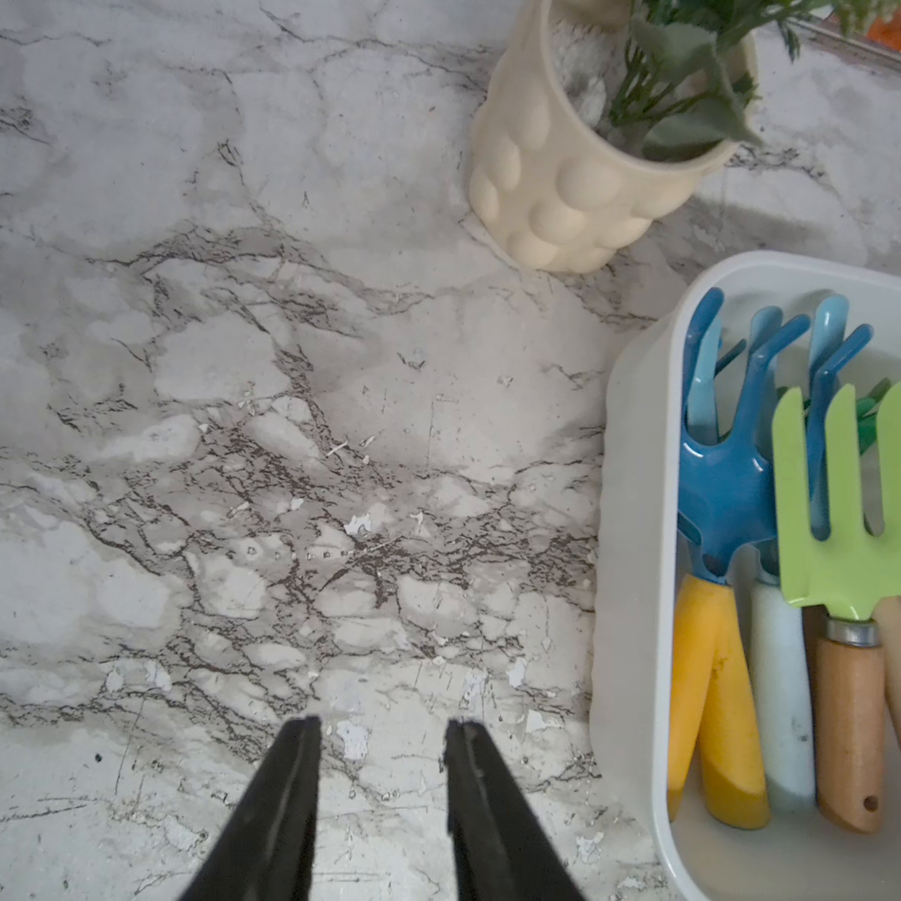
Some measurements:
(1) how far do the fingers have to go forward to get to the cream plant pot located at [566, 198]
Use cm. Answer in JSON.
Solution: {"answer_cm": 16}
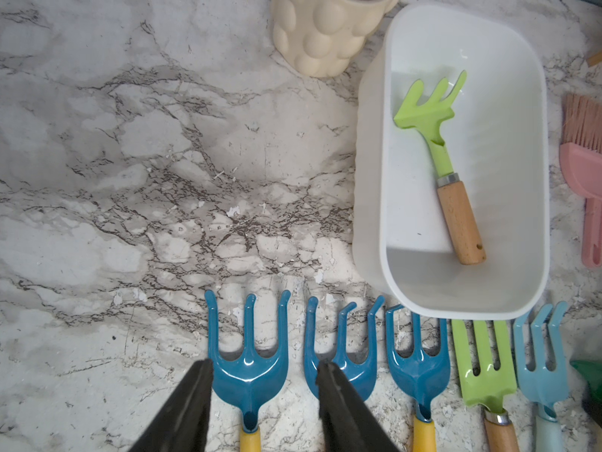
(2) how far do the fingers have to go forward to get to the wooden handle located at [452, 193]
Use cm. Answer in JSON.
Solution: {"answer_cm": 18}
